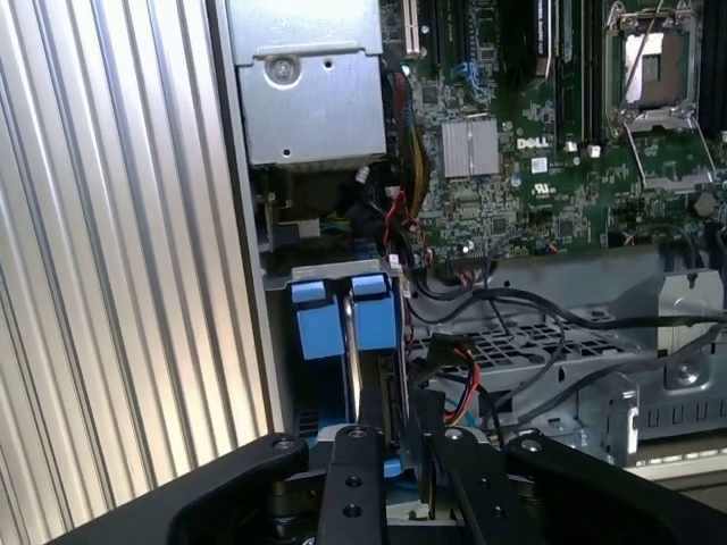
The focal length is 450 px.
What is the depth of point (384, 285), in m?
0.23
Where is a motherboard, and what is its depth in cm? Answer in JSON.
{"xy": [559, 116], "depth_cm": 35.5}
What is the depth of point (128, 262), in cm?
36.9
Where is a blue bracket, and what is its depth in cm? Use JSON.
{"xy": [316, 307], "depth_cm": 22.9}
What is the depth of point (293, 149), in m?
0.21
